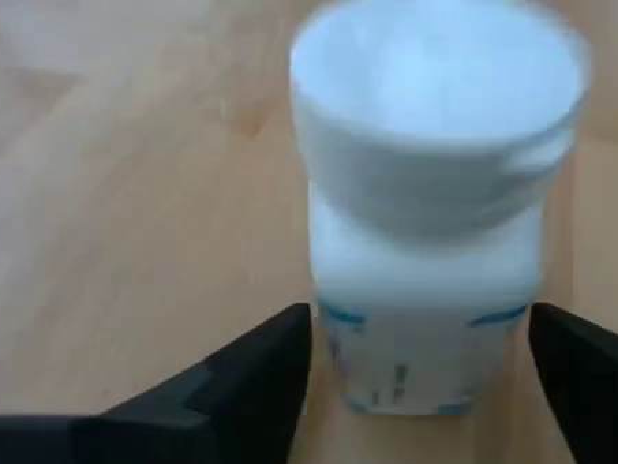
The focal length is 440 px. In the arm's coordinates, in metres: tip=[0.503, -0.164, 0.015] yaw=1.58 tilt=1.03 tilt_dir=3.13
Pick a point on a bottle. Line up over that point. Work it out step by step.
Bottle: pixel (437, 83)
Spot straight below the gripper: (416, 327)
Error right in the picture: about -0.002 m
Error up in the picture: about 0.009 m
Picture right, in the arm's axes = (cos(yaw), sin(yaw)) = (cos(1.58), sin(1.58)) = (-0.009, 1.000)
Picture up, in the arm's axes = (-sin(yaw), cos(yaw)) = (-1.000, -0.009)
Move = error right * picture right + error up * picture up = -0.002 * (-0.009, 1.000) + 0.009 * (-1.000, -0.009) = (-0.009, -0.002) m
Target = tip + move = (0.503, -0.164) + (-0.009, -0.002) = (0.494, -0.166) m
Distance to move = sqrt((-0.009)^2 + (-0.002)^2) = 0.009 m
Lined up already (within 0.02 m)? 0.009 < 0.02, so yes
